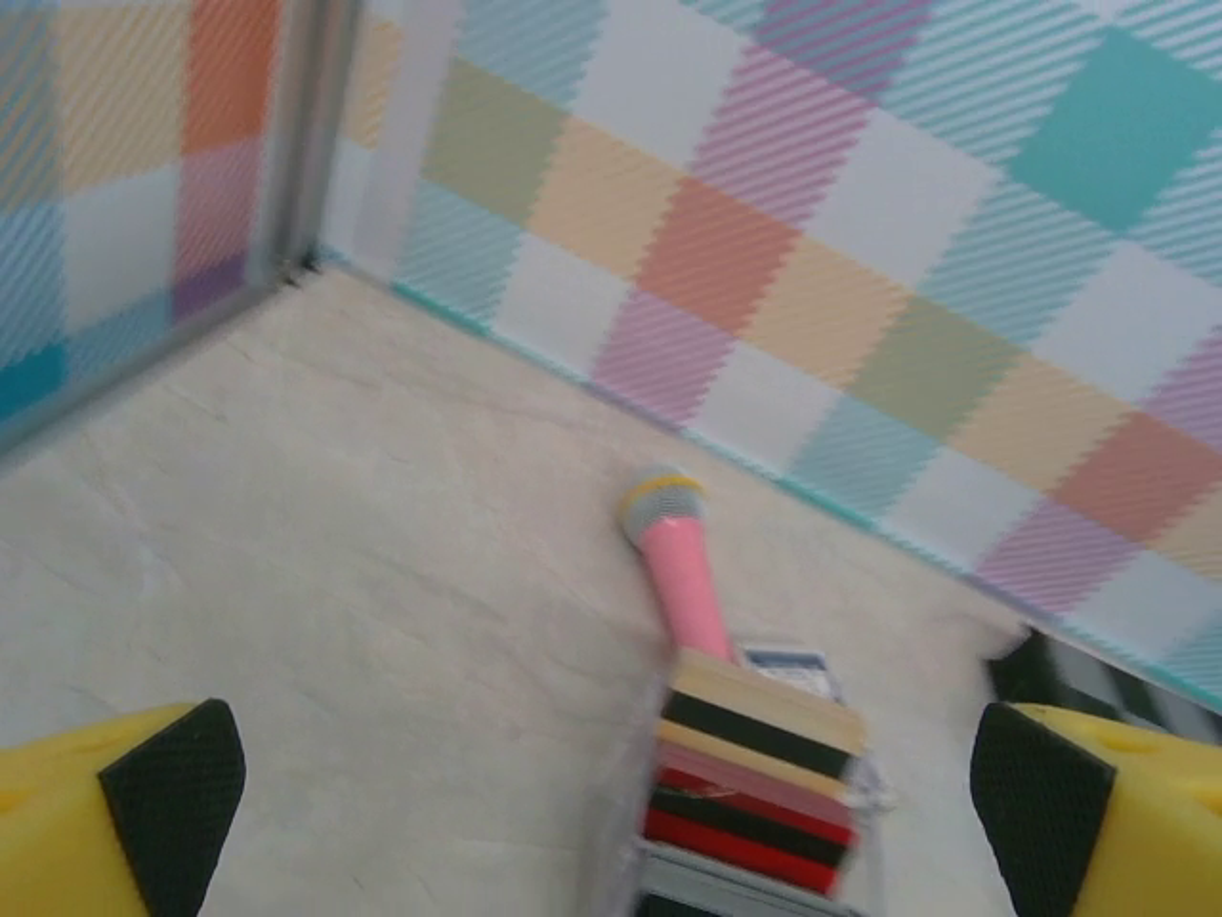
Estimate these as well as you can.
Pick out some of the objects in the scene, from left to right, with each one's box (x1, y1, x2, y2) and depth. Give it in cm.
- pink toy microphone: [619, 466, 735, 663], 43.1 cm
- red and black block: [643, 768, 853, 894], 27.9 cm

